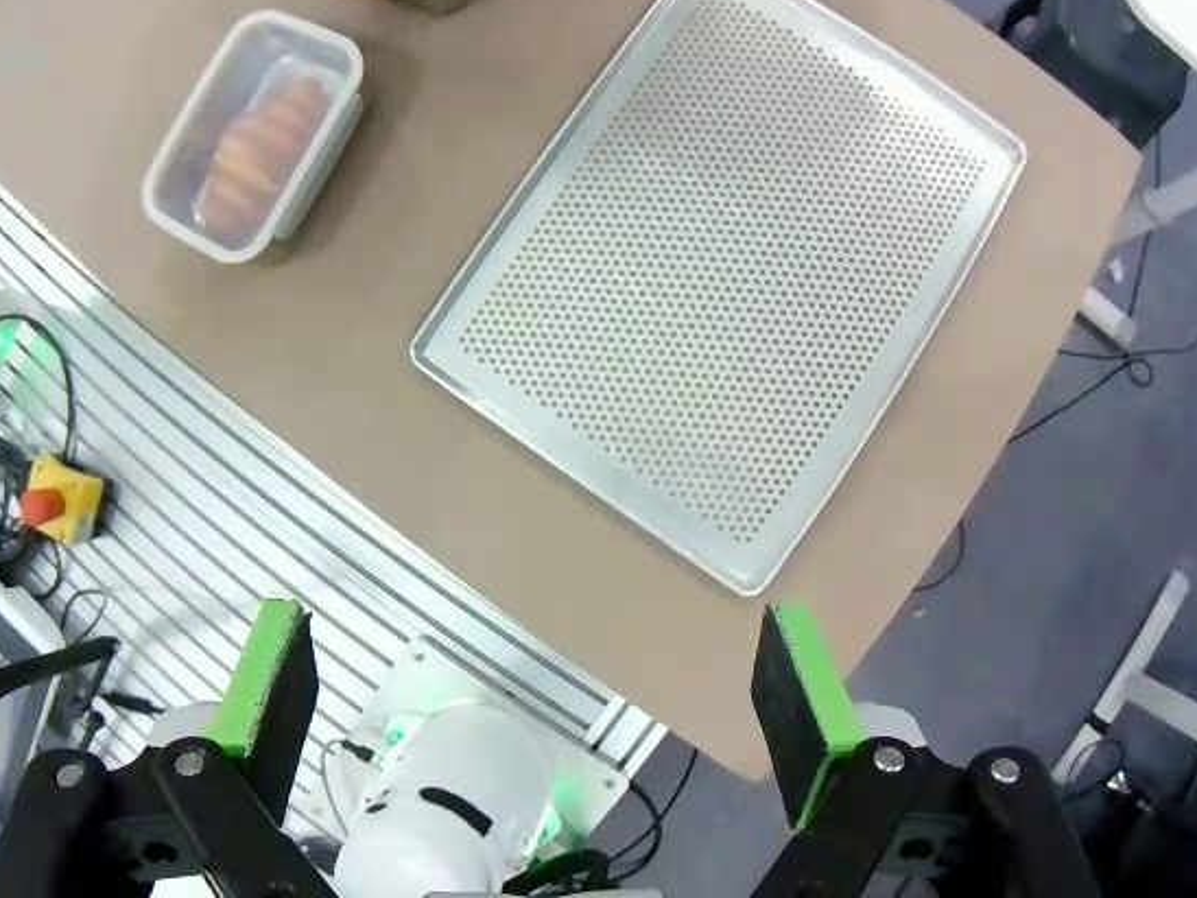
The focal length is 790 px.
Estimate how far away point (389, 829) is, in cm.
46.8
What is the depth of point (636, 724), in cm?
67.7
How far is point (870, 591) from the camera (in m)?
0.525
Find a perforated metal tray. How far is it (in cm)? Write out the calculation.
Location: (735, 267)
Opposite edges: (555, 138), (902, 382)
Apparent size = √((902 - 555)² + (382 - 138)²) = 424 px
True size ≈ 31.1 cm
Distance = focal length · true size / apparent size = 790 · 31.1 / 424 = 57.9 cm
